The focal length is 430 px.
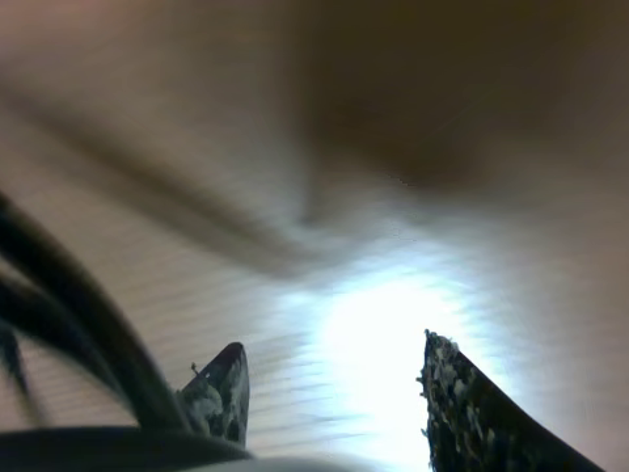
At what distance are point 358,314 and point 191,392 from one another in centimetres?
7.5

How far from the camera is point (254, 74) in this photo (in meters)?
0.123

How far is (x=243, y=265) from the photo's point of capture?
0.143m

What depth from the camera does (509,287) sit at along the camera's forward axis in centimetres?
12.8

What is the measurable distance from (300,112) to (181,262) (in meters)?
0.066

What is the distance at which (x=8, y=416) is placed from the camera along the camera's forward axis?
0.186m

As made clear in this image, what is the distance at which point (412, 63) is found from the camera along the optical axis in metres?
0.114

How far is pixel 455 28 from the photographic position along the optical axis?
11.0cm

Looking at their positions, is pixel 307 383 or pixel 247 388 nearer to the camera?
pixel 247 388

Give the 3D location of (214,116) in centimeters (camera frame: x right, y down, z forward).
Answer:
(-3.0, -3.6, 12.9)

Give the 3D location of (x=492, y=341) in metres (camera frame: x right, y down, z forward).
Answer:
(0.057, 0.034, 0.134)

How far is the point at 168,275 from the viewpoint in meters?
0.150

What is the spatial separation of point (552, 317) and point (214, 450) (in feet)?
0.348

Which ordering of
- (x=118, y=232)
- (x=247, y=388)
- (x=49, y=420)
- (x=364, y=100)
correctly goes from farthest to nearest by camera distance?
1. (x=49, y=420)
2. (x=118, y=232)
3. (x=364, y=100)
4. (x=247, y=388)

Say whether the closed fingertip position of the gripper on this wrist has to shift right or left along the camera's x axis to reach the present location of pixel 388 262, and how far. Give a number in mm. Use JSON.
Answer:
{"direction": "right", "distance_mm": 20}

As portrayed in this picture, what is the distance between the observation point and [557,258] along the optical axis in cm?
12.2

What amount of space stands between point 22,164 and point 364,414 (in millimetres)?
147

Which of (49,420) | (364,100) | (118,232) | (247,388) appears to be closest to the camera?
(247,388)

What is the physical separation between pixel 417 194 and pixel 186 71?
0.078 metres

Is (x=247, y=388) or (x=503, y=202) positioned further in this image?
(x=503, y=202)

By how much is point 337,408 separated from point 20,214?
0.133m

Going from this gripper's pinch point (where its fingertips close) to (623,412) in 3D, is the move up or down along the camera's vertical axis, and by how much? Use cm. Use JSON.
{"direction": "down", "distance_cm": 2.3}

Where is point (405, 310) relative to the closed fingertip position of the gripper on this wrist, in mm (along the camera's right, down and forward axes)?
(26, -11, 42)

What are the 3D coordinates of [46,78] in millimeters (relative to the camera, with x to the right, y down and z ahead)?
(-85, -50, 136)

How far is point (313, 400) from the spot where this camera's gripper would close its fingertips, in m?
0.065

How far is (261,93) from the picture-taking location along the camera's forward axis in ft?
0.409
